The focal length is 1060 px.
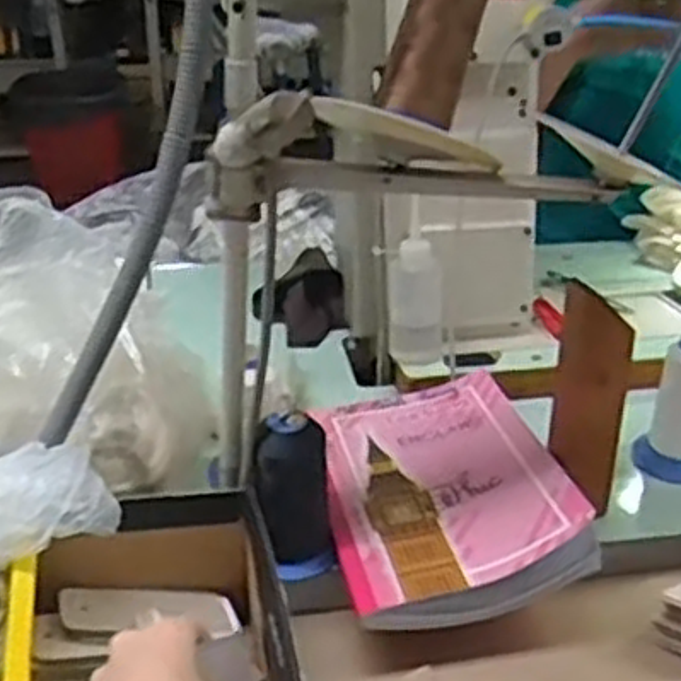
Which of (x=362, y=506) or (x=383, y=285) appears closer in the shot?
(x=362, y=506)

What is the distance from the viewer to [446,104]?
2.081 feet

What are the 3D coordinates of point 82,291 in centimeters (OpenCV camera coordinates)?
(-18.7, -3.6, 77.0)

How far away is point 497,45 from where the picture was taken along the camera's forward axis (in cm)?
86.0

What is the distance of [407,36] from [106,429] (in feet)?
1.06

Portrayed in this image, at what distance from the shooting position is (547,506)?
702 mm

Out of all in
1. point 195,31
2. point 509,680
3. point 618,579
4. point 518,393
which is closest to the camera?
point 195,31

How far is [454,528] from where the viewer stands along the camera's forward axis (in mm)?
708

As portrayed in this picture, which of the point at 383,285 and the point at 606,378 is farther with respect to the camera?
the point at 383,285

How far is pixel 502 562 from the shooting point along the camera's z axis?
667 mm

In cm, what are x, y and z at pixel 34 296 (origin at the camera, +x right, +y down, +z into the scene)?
(-22.0, -3.2, 76.3)

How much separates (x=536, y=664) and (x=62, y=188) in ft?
7.97

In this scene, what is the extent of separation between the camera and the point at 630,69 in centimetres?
116.5

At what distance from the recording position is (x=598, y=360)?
702 mm

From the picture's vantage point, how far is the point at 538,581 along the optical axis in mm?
674

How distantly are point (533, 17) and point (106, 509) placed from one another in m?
0.51

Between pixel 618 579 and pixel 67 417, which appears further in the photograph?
pixel 618 579

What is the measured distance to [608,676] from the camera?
670 millimetres

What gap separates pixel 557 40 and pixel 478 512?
1.261ft

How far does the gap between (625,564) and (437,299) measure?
0.28 m

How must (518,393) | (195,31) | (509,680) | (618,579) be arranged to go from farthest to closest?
(518,393) > (618,579) > (509,680) > (195,31)

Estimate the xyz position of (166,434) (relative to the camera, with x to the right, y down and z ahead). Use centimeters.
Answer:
(-11.8, 6.4, 71.9)

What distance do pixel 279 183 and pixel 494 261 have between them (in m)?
0.34
